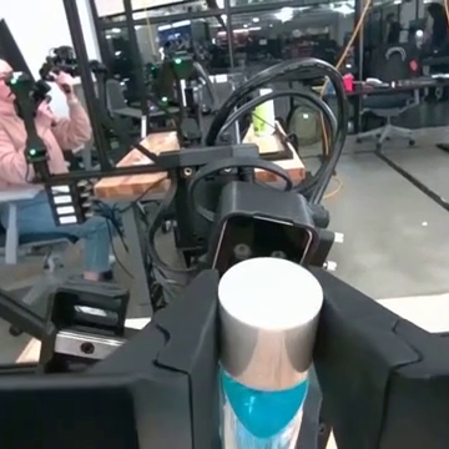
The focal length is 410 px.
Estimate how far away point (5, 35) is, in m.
3.384
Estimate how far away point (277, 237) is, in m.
0.208
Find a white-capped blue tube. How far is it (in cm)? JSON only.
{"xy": [271, 294], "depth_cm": 8.9}
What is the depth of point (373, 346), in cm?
6.5
